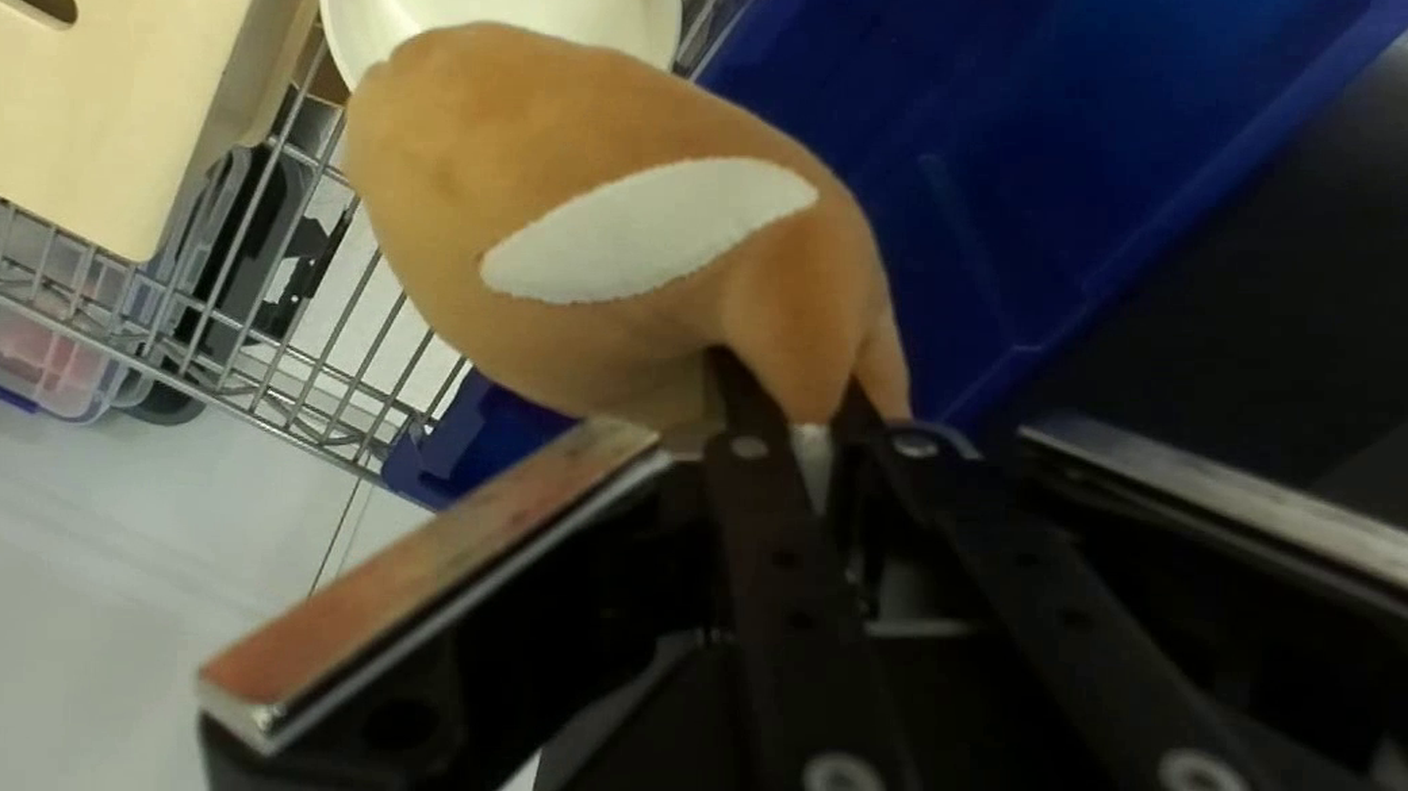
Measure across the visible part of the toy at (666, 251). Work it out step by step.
Real size ~ 9.2 cm
Edges: (344, 166), (893, 312)
Size in pixels = sqrt((893 - 344)**2 + (312 - 166)**2) = 568 px
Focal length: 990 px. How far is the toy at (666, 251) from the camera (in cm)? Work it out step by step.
Distance from the camera = focal length * real size / size in pixels = 990 * 9.2 / 568 = 16.0 cm
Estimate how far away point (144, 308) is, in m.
0.544
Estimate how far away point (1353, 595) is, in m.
0.098
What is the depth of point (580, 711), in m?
0.116
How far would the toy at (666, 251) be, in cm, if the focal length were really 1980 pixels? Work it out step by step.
Distance from the camera = focal length * real size / size in pixels = 1980 * 9.2 / 568 = 32.1 cm
